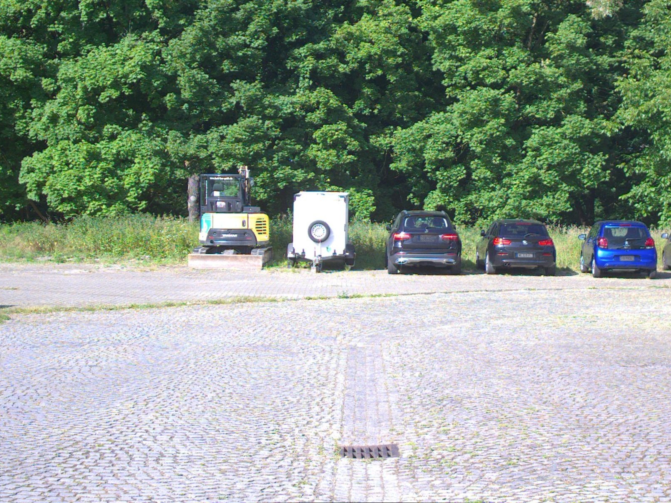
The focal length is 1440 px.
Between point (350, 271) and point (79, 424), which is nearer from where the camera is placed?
point (79, 424)

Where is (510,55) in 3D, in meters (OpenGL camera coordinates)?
(6.06, 6.75, -49.58)

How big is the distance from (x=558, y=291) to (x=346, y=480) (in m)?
22.5

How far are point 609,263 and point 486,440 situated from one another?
86.5 ft

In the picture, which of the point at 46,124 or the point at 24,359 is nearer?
the point at 24,359

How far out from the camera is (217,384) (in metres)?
13.7

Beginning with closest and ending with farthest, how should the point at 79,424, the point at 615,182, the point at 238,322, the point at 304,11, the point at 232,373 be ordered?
the point at 79,424 → the point at 232,373 → the point at 238,322 → the point at 304,11 → the point at 615,182

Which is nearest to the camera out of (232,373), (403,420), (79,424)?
(79,424)

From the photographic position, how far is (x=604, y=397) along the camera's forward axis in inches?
494

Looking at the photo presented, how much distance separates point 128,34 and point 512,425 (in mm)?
41867

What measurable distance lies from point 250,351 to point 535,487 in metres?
8.76

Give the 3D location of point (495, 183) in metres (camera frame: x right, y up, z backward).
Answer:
(5.67, 2.39, -50.62)

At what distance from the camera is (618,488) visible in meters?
8.63

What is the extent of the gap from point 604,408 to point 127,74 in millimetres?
37754

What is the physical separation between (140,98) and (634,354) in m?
39.5

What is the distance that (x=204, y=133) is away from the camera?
4974 cm

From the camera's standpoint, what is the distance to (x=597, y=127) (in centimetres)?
4817

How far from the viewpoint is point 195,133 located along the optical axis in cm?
4932

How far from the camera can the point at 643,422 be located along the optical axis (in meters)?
11.1

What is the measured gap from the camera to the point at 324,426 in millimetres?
11298

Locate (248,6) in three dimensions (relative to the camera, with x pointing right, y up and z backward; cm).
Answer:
(-294, 825, -4865)

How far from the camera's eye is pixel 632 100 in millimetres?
56892

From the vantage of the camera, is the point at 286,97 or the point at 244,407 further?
the point at 286,97
